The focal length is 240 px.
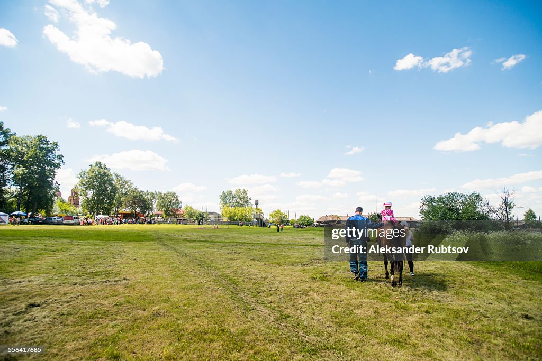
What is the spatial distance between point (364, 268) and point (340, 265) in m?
2.65

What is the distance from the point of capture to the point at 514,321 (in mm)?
5035

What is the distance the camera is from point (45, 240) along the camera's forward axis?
15258 millimetres

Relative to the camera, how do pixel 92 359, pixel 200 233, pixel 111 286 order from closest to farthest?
1. pixel 92 359
2. pixel 111 286
3. pixel 200 233

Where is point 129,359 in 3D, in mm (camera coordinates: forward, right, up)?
(3428, -2031, -2576)

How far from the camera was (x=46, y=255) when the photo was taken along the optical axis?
33.8ft

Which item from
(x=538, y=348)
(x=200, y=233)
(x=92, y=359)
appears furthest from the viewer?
(x=200, y=233)

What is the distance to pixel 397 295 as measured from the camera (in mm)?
6586

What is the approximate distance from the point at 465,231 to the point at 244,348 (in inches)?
924

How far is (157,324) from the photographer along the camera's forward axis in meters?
4.45

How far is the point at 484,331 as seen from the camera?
458cm

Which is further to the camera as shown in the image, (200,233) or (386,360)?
(200,233)

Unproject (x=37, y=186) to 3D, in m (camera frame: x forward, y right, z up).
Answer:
(50.44, -49.40, -1.23)

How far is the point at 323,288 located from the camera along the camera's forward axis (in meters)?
7.05

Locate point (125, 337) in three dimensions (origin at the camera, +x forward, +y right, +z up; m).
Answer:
(3.96, -2.42, -2.62)

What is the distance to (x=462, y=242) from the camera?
15.6m

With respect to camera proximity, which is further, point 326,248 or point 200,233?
point 200,233

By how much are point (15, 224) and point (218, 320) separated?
52.8 m

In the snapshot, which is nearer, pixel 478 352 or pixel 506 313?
pixel 478 352

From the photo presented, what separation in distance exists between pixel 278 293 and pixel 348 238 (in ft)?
10.2

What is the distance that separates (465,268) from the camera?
399 inches

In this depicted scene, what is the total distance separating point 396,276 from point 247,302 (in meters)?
5.72

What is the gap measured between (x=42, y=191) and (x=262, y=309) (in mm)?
66830
